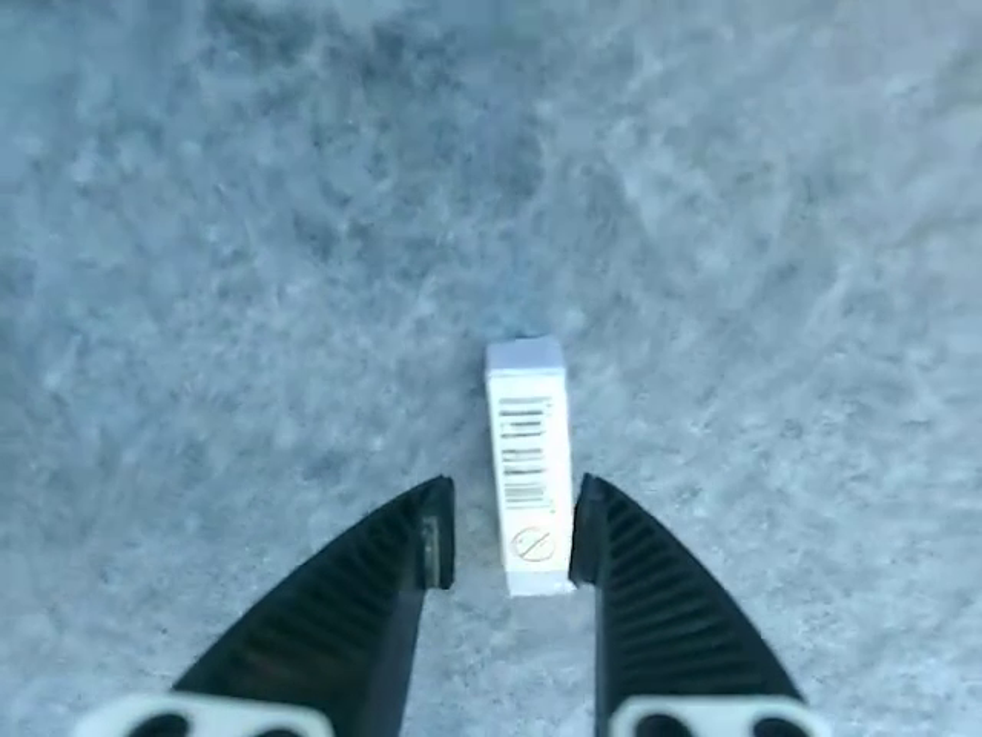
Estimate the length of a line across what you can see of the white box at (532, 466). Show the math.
Physical size ≈ 1.6 cm
Opposite edges: (494, 470), (572, 463)
Apparent size = √((572 − 494)² + (470 − 463)²) = 78 px
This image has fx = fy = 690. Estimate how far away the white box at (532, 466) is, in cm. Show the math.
Depth = focal length × physical size ÷ apparent size = 690 × 1.6 ÷ 78 = 14.2 cm
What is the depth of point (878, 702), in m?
0.194
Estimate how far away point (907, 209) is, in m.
0.135
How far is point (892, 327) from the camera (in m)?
0.145
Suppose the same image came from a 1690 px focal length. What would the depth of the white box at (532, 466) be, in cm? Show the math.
Depth = focal length × physical size ÷ apparent size = 1690 × 1.6 ÷ 78 = 34.7 cm
